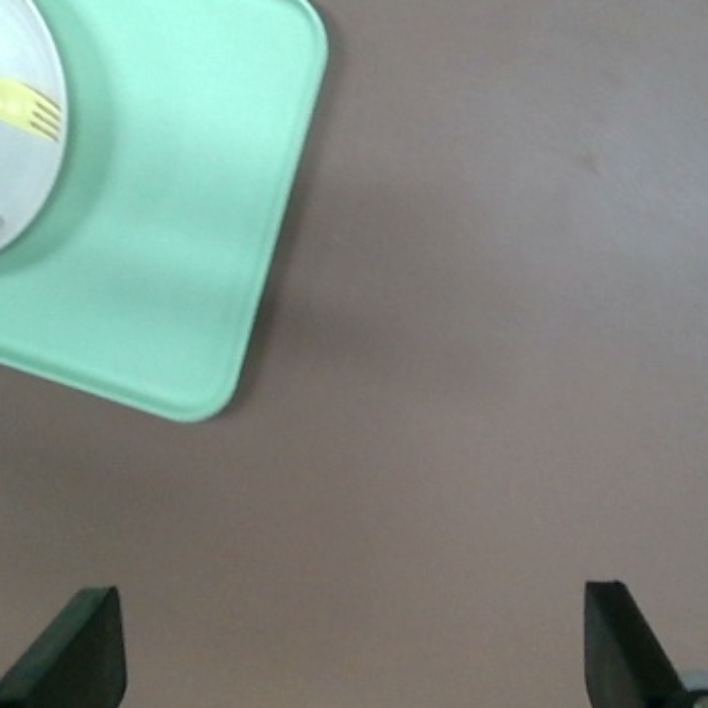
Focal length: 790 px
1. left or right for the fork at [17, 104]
I'm going with left.
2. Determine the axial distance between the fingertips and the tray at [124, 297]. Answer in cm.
Close to 32.9cm.
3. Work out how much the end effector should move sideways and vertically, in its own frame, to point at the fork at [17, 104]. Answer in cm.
Shift 21.9cm to the left and 14.7cm up.
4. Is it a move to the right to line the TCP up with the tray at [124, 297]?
no
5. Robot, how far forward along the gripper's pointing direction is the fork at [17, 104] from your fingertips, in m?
Still 0.323m.
